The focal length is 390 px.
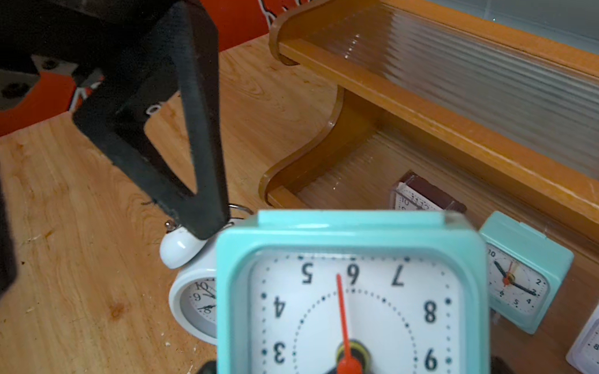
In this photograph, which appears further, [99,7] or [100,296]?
[100,296]

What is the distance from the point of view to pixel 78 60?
0.480 ft

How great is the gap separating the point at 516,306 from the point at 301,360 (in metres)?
0.252

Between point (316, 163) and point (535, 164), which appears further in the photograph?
point (316, 163)

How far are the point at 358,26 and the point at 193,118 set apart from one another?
25.1cm

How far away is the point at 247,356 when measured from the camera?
8.3 cm

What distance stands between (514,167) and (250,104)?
1.367ft

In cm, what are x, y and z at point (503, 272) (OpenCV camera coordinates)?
(14.8, 5.8, 26.6)

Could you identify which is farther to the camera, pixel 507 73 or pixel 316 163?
pixel 316 163

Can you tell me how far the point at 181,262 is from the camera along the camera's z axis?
270 mm

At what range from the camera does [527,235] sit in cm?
26.2

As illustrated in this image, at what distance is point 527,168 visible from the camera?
0.189 meters

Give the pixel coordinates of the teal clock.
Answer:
(353, 362)

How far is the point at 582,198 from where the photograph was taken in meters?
0.172

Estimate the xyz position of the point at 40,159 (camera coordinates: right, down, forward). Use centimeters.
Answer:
(-31.1, -3.4, 52.3)

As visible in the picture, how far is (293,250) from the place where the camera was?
79mm

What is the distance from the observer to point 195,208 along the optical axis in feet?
0.436

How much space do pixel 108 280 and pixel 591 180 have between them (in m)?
0.385

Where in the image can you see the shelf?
[469, 104]
